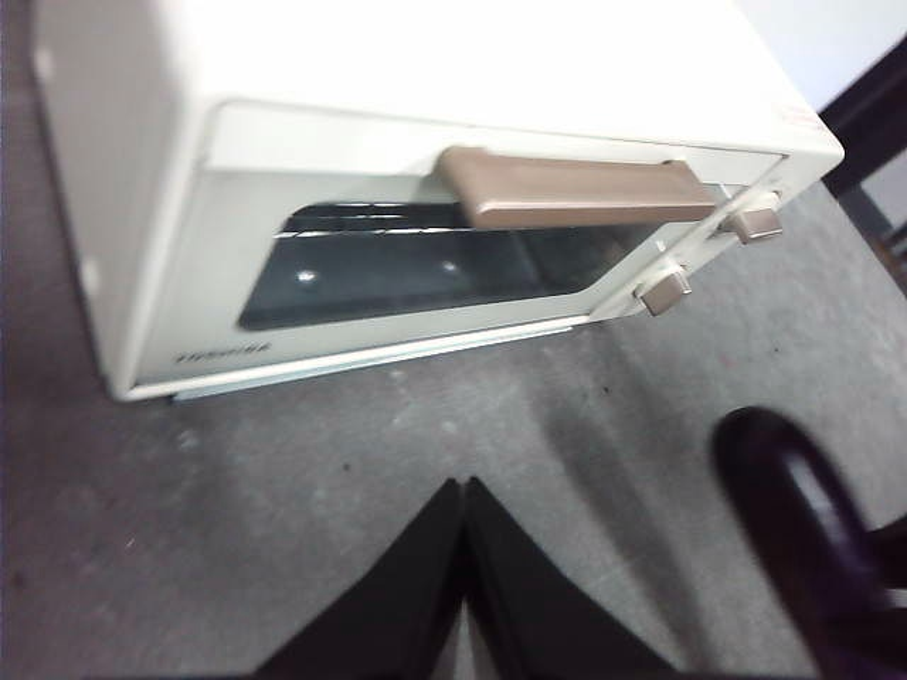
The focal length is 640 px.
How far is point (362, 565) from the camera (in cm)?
32.1
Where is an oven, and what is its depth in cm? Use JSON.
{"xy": [397, 155], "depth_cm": 20.3}
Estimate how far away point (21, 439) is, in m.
0.277
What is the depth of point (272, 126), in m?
0.172
